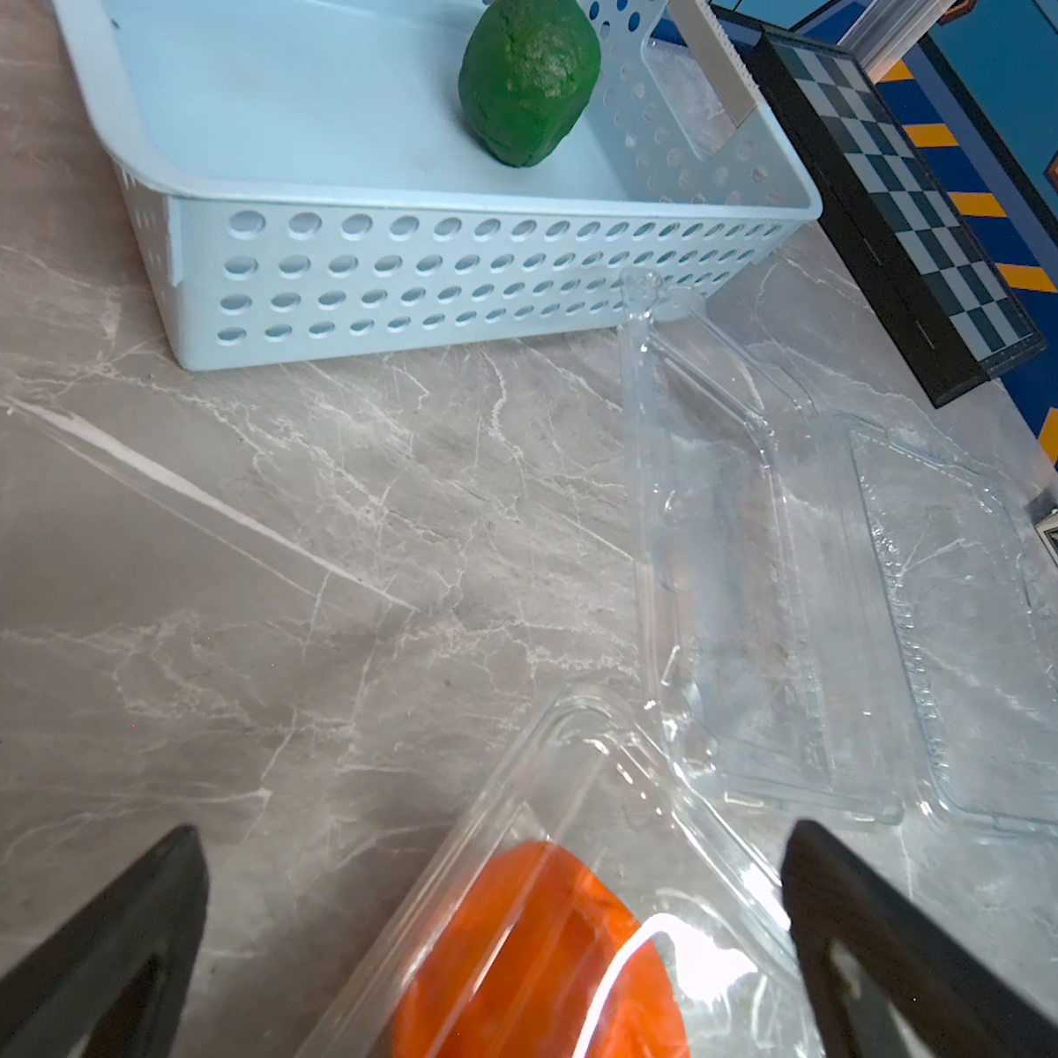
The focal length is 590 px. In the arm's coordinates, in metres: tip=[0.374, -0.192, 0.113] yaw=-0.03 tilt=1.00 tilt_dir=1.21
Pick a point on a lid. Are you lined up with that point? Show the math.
Lid: pixel (585, 931)
Going straight down, the gripper lands at: (357, 846)
Error right in the picture ≈ 0.046 m
Error up in the picture ≈ -0.017 m
Picture right, in the arm's axes = (cos(yaw), sin(yaw)) = (cos(-0.03), sin(-0.03)) = (1.000, -0.030)
Picture up, in the arm's axes = (-sin(yaw), cos(yaw)) = (0.030, 1.000)
Move = error right · picture right + error up · picture up = 0.046 · (1.000, -0.030) + (-0.017) · (0.030, 1.000) = (0.045, -0.018) m
Goal = tip + move = (0.374, -0.192) + (0.045, -0.018) = (0.419, -0.210) m
Distance to move = √(0.045² + (-0.018)²) = 0.048 m
Lined up (within 0.02 m)? 0.048 ≥ 0.02, so no
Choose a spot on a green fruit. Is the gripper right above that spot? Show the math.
Green fruit: pixel (532, 53)
Going straight down, the gripper lands at: (357, 846)
Error right in the picture ≈ 0.039 m
Error up in the picture ≈ 0.320 m
Picture right, in the arm's axes = (cos(yaw), sin(yaw)) = (cos(-0.03), sin(-0.03)) = (1.000, -0.030)
Picture up, in the arm's axes = (-sin(yaw), cos(yaw)) = (0.030, 1.000)
Move = error right · picture right + error up · picture up = 0.039 · (1.000, -0.030) + 0.320 · (0.030, 1.000) = (0.049, 0.319) m
Goal = tip + move = (0.374, -0.192) + (0.049, 0.319) = (0.423, 0.127) m
Distance to move = √(0.049² + 0.319²) = 0.323 m
Lined up (within 0.02 m)? 0.323 ≥ 0.02, so no
